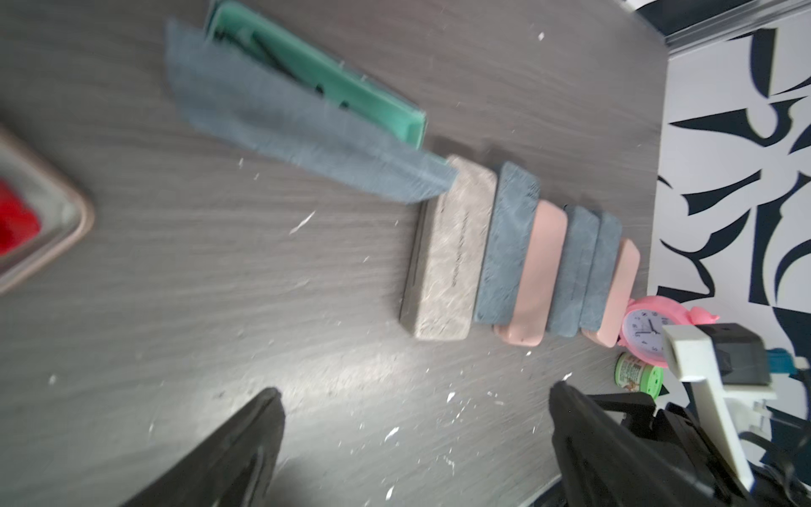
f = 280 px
How far is it from the fingertips to the pink case at (525, 330) in centimetres? Round it.
28 centimeters
